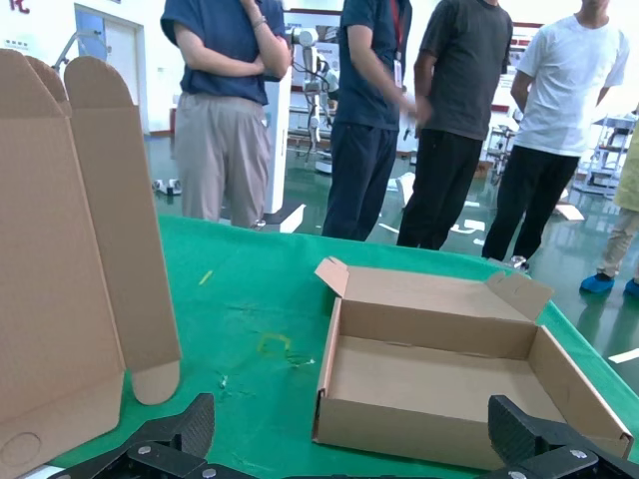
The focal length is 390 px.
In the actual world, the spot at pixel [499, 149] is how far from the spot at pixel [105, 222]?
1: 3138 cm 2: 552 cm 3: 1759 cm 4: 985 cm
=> 2
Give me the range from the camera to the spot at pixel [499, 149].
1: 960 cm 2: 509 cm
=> 2
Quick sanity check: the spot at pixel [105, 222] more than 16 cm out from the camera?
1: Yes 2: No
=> 1
